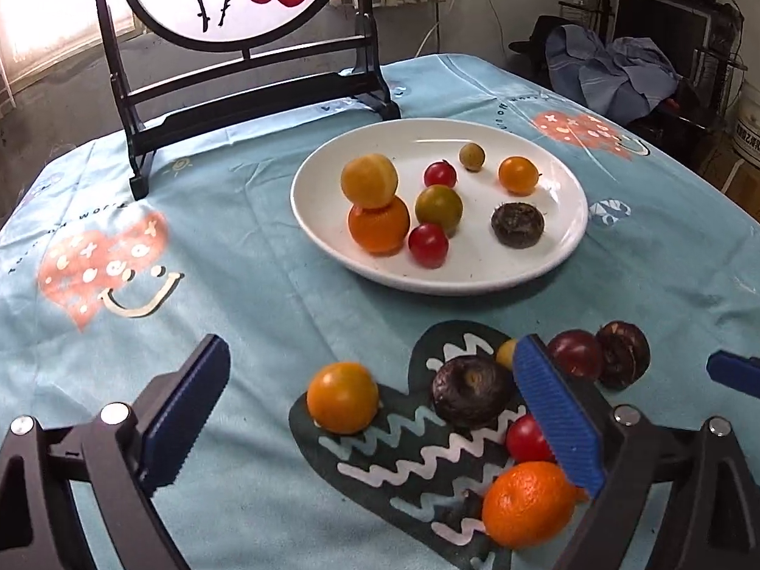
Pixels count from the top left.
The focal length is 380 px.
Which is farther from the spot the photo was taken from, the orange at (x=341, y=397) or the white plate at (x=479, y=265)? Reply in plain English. Between the orange at (x=341, y=397) and the white plate at (x=479, y=265), the more distant from the lens is the white plate.
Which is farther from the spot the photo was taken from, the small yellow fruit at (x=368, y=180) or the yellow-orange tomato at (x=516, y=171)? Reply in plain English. Between the small yellow fruit at (x=368, y=180) and the yellow-orange tomato at (x=516, y=171), the more distant from the lens is the yellow-orange tomato.
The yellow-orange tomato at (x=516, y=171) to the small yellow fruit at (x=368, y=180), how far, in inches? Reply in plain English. The segment joining the yellow-orange tomato at (x=516, y=171) and the small yellow fruit at (x=368, y=180) has a length of 6.3in.
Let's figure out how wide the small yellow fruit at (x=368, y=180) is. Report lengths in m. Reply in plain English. To grasp the small yellow fruit at (x=368, y=180), the gripper must open about 0.039m.
